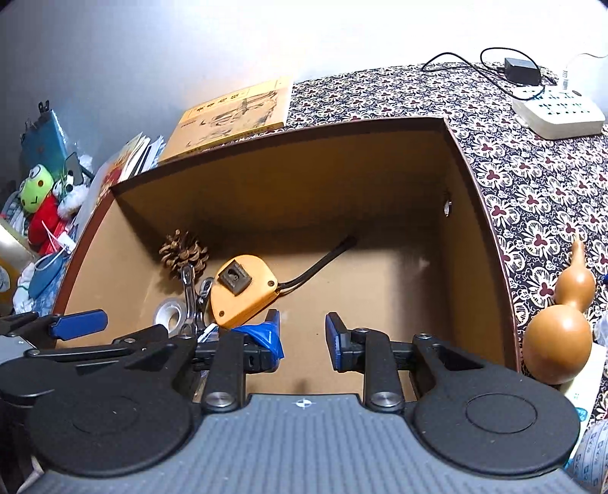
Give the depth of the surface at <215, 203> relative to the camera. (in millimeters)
242 mm
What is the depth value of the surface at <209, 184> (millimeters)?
224 mm
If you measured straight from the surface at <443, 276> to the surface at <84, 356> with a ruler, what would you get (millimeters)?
245 mm
